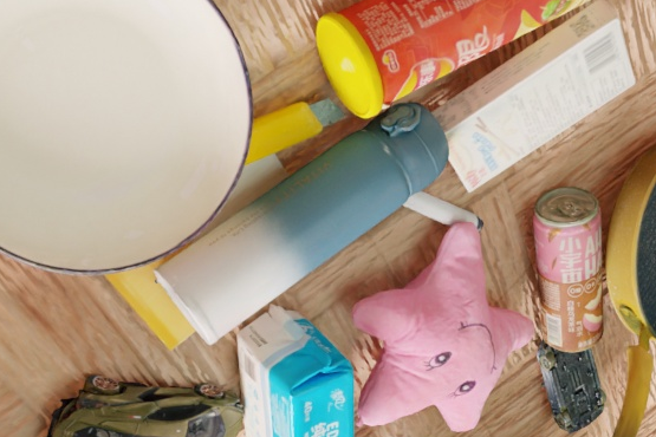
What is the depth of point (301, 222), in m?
0.72
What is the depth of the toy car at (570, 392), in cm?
105.9
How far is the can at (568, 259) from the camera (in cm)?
96.0
